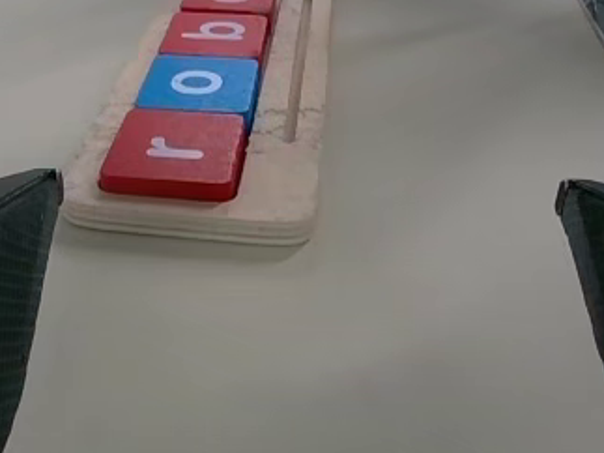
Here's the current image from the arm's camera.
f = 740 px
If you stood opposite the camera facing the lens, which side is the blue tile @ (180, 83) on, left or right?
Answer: right
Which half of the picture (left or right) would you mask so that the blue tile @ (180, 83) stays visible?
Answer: right
